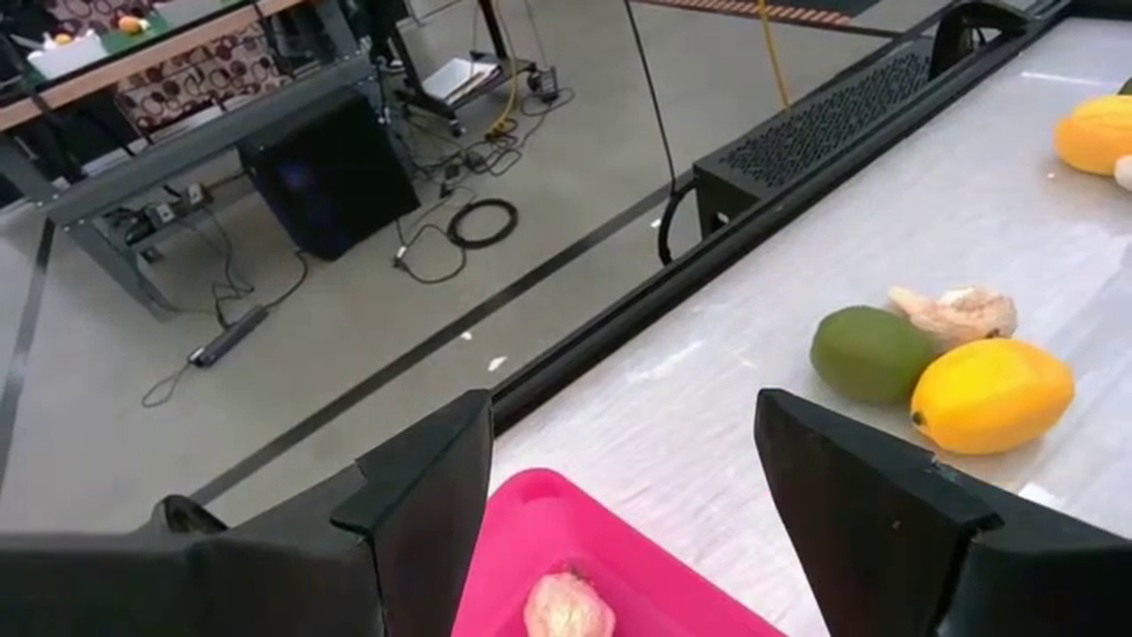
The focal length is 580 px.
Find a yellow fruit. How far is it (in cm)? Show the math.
Location: (993, 397)
Edges: (985, 340), (999, 452)
Apparent span = √((999 - 985)² + (452 - 340)²) = 113 px
True span ≈ 5.2 cm
Depth = focal length × true span / apparent span = 580 × 5.2 / 113 = 26.7 cm
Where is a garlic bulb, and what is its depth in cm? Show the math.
Location: (568, 611)
Edges: (526, 605), (607, 605)
Apparent span = 607 - 526 = 81 px
True span ≈ 3.5 cm
Depth = focal length × true span / apparent span = 580 × 3.5 / 81 = 25.1 cm
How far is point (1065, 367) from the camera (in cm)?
25.7
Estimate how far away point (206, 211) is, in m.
2.404
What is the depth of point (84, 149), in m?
2.043
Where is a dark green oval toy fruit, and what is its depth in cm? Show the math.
Location: (871, 351)
Edges: (844, 393), (893, 314)
Apparent span = √((893 - 844)² + (393 - 314)²) = 93 px
True span ≈ 4.9 cm
Depth = focal length × true span / apparent span = 580 × 4.9 / 93 = 30.6 cm
